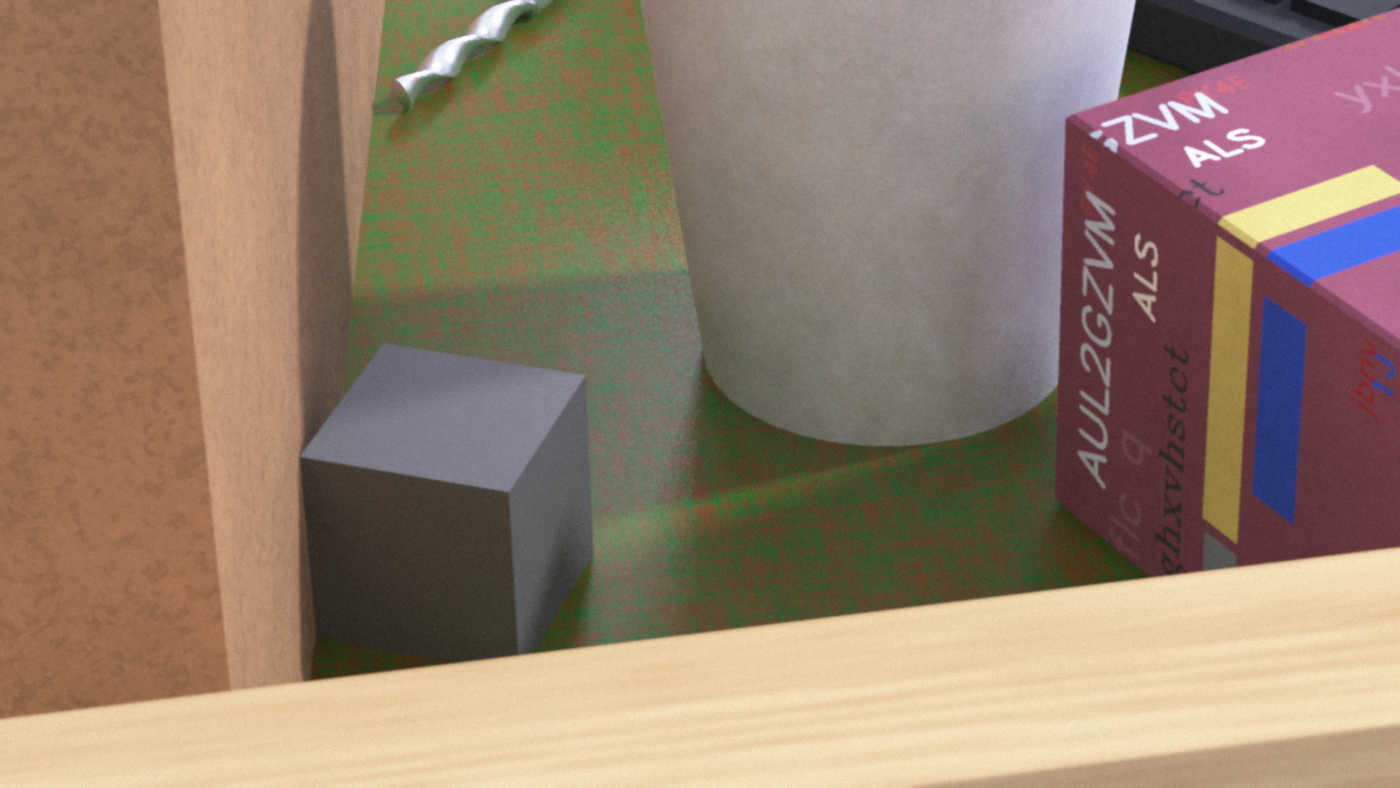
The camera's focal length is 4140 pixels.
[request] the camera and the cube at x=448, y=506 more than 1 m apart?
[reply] No
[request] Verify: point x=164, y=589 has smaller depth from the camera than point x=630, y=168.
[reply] Yes
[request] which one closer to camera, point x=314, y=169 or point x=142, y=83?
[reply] Of point x=314, y=169 and point x=142, y=83, the shallower in depth is point x=142, y=83.
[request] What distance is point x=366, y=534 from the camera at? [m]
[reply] The camera is separated from point x=366, y=534 by 0.572 m.
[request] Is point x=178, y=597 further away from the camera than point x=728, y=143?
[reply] No
